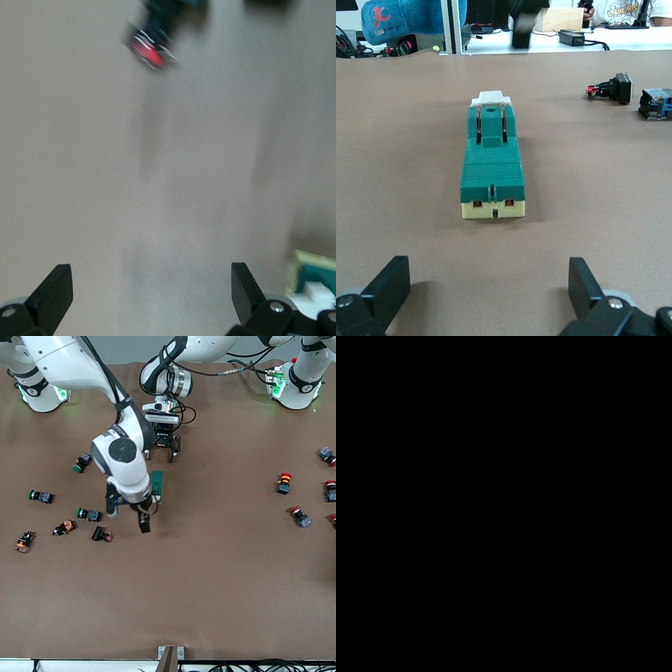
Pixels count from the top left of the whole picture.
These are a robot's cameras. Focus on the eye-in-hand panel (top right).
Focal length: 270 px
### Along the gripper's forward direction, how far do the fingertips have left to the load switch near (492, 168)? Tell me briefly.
Something like 1.3 inches.

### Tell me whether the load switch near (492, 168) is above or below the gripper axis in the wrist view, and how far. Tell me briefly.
Should be 2.4 inches up.

